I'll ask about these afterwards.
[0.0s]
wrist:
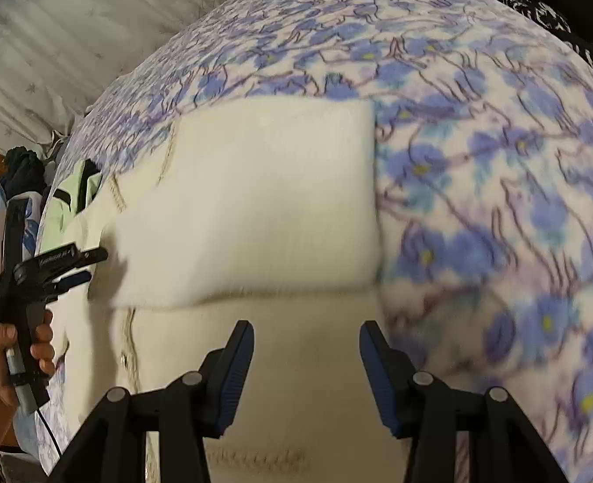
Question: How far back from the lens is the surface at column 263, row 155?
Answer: ~25.8 centimetres.

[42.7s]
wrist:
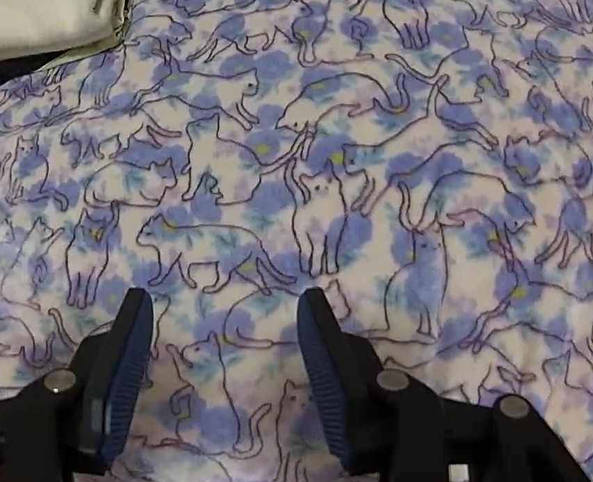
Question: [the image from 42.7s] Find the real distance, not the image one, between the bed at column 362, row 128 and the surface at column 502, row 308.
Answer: ~22.6 centimetres.

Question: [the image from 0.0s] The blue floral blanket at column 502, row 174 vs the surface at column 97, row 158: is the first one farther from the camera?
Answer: No.

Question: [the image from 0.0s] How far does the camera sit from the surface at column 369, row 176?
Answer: ~20.1 centimetres.

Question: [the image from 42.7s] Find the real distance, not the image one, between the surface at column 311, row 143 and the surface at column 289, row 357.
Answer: ~21.2 centimetres.

